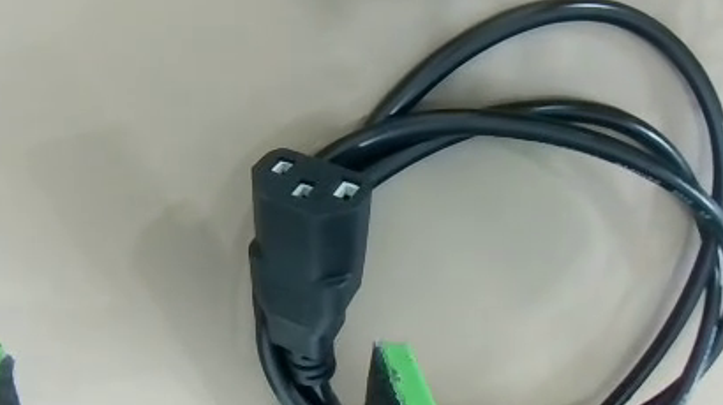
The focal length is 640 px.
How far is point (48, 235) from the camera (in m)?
0.14
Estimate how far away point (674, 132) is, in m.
0.18
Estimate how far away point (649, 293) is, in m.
0.20
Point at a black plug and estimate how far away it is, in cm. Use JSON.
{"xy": [309, 201], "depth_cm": 11.8}
